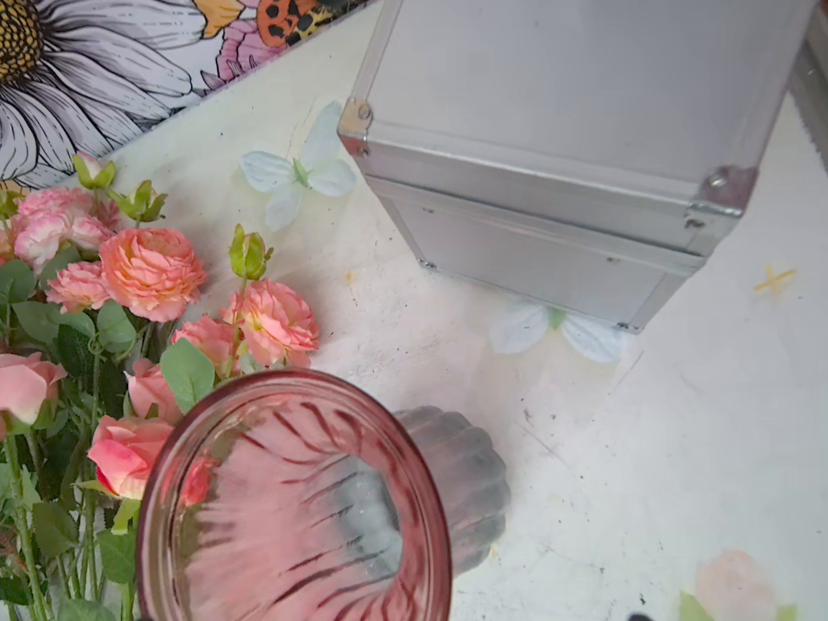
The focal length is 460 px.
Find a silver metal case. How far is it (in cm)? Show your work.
Position in the image: (561, 122)
Edges: (381, 11), (763, 153)
Apparent size = √((763 - 381)² + (153 - 11)²) = 408 px
Actual size ≈ 15.7 cm
Depth = focal length × actual size / apparent size = 460 × 15.7 / 408 = 17.7 cm
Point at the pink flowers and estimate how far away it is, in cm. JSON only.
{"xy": [148, 273], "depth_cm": 34.3}
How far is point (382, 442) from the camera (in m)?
0.126
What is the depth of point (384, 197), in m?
0.251
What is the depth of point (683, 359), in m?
0.292
